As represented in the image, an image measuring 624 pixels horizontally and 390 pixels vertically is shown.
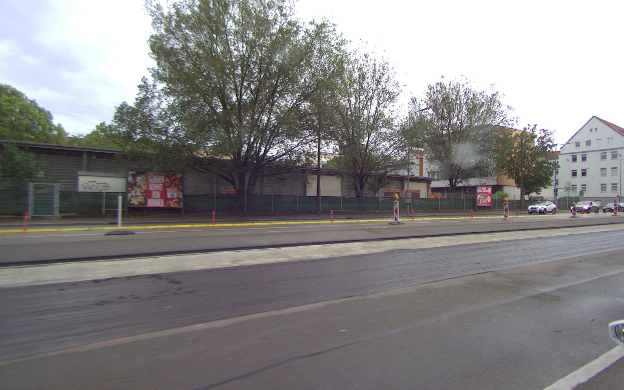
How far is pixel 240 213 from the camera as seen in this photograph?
26.2 metres

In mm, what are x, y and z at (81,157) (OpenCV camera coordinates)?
(-21854, -3616, 30000)

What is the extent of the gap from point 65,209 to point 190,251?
60.4 feet

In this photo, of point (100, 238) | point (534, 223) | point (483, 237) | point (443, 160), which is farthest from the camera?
point (443, 160)

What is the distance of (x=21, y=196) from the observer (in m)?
19.9

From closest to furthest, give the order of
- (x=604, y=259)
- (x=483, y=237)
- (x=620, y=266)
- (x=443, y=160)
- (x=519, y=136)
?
(x=620, y=266) < (x=604, y=259) < (x=483, y=237) < (x=443, y=160) < (x=519, y=136)

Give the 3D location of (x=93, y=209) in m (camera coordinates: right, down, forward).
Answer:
(-15.10, 0.79, 21.85)

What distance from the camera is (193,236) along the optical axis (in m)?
9.75

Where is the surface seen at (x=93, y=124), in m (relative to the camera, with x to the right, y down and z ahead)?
(-37.83, -12.00, 54.77)

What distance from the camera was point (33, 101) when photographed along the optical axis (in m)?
53.0

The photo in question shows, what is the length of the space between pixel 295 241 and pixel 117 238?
5.07m

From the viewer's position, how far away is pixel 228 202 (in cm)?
2649

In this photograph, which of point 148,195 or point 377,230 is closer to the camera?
point 377,230

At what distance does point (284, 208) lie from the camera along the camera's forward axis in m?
29.3

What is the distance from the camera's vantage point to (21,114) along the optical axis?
1951 inches

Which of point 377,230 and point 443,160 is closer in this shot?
point 377,230

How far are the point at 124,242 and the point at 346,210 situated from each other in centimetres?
2483

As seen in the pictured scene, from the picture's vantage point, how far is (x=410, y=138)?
118ft

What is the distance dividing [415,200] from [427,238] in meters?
27.7

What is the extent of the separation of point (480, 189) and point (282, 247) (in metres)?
43.0

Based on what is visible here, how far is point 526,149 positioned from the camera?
54.2 meters

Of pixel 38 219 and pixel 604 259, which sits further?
pixel 38 219

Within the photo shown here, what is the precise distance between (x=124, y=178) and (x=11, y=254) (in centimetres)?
1723
